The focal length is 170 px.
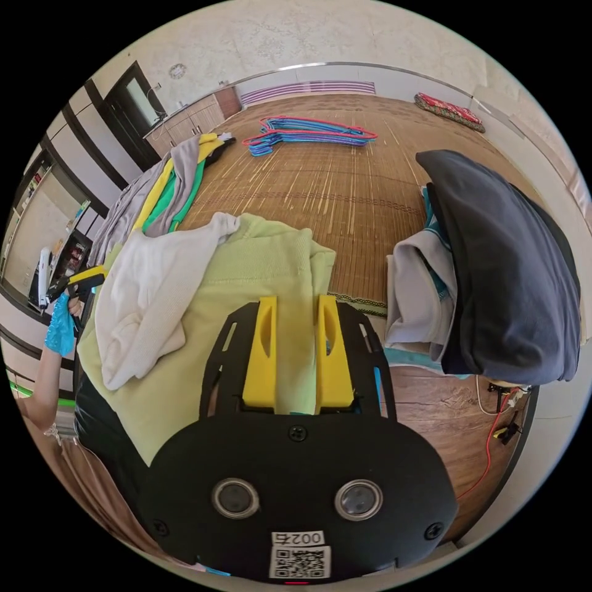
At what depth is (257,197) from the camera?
0.31 metres

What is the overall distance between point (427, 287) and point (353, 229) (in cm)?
13.7

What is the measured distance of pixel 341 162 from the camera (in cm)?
32.2

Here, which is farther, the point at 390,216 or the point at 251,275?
the point at 390,216

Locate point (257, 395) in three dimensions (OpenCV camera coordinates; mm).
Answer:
(-16, 37, 60)

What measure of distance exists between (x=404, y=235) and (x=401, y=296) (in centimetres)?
12.3

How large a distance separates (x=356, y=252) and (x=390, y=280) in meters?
0.07

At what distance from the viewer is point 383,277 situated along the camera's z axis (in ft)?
0.67

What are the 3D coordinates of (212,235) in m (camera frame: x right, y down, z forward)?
(-0.119, -0.088, 0.214)

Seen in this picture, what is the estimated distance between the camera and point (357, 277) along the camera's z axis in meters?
0.21

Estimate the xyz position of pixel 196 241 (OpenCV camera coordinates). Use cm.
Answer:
(-14.1, -8.0, 20.8)

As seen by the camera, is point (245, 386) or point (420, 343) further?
point (420, 343)

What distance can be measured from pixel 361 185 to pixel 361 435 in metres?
0.37

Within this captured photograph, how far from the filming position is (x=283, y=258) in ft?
0.66

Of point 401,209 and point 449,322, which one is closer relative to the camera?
point 449,322

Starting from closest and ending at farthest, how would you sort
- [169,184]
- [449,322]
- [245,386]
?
[245,386]
[449,322]
[169,184]

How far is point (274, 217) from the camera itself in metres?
0.27

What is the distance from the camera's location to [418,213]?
238 millimetres

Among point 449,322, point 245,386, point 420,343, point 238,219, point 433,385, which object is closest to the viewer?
point 245,386

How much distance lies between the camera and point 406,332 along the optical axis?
0.16m

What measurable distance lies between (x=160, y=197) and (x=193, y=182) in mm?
121

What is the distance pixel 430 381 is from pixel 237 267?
0.89 meters

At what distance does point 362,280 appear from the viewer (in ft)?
0.68
